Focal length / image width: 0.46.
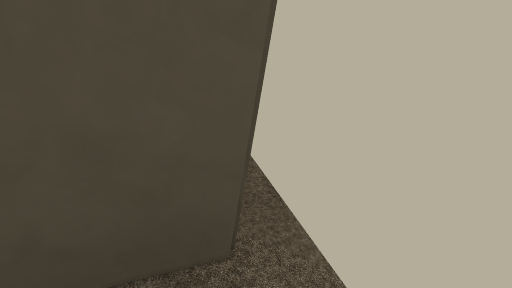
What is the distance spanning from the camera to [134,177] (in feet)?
5.451

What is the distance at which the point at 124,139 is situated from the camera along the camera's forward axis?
1516mm

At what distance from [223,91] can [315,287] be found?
201.0cm

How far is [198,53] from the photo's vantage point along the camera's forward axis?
4.743 feet

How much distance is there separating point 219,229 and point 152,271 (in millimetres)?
672

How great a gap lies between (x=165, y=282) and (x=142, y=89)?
5.566 feet

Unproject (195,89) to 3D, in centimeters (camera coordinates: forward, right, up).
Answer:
(153.9, -37.9, 34.2)

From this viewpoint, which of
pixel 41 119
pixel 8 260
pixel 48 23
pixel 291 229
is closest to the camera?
pixel 48 23

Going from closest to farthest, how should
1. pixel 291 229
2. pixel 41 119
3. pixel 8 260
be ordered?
pixel 41 119 → pixel 8 260 → pixel 291 229

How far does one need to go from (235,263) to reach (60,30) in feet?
7.379

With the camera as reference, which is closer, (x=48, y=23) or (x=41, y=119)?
(x=48, y=23)

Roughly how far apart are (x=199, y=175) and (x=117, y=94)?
2.578ft

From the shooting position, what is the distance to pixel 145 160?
5.361 ft

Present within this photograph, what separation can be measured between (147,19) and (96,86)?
452 millimetres

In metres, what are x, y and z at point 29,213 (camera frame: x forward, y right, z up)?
(1.506, -1.389, -0.426)

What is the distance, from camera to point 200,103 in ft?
5.232

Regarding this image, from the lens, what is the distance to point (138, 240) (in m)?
1.927

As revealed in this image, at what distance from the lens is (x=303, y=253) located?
8.739 ft

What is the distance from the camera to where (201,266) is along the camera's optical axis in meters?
2.337

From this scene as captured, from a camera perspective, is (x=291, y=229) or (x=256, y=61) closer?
(x=256, y=61)

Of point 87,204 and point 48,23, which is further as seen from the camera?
point 87,204

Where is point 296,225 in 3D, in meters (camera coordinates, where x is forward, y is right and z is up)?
(3.024, 0.499, -1.004)

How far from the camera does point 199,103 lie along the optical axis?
1.592 metres
